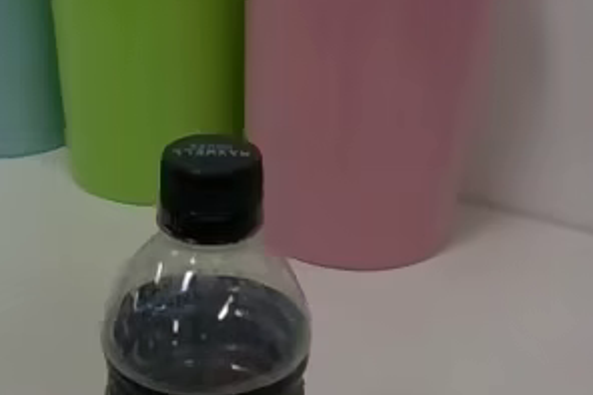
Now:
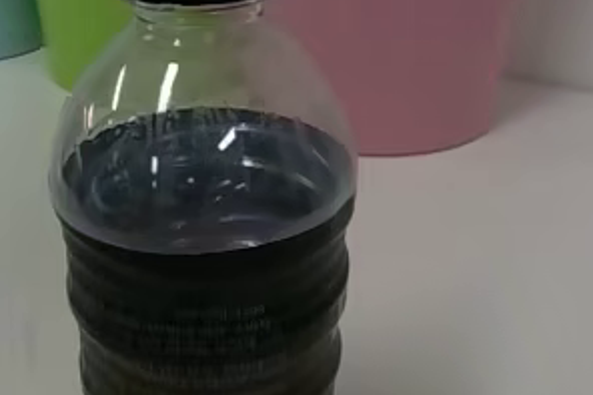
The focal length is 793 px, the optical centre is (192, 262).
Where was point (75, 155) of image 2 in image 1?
[123, 323]
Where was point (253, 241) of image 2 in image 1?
[241, 388]
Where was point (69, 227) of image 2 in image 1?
[114, 369]
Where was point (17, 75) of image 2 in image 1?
[40, 172]
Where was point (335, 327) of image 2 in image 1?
out of view
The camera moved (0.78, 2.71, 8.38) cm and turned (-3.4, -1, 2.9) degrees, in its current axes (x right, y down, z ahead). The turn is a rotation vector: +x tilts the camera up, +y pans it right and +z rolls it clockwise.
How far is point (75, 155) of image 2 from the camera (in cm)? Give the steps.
Same point in image 1: (123, 323)
Lens distortion: small
Corrected for the turn = (123, 323) rotated by (3.4, 1, -2.9) degrees = (139, 279)
Disparity in y = 279 - 155 = 124 px
Pixels from centre = 279 - 262 = 17 px
Depth = (focal length * move down - pixels from centre * move ahead) / disparity = (793 * 2.71 - 17 * 8.38) / 124 = (2149.03 - 142.46) / 124 = 2006.57 / 124 = 16.2 cm
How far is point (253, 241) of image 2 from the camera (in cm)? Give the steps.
Same point in image 1: (241, 388)
Lens distortion: small
Corrected for the turn = (241, 388) rotated by (3.4, 1, -2.9) degrees = (260, 337)
Disparity in y = 337 - 241 = 96 px
Pixels from centre = 337 - 262 = 75 px
Depth = (focal length * move down - pixels from centre * move ahead) / disparity = (793 * 2.71 - 75 * 8.38) / 96 = (2149.03 - 628.5) / 96 = 1520.53 / 96 = 15.8 cm
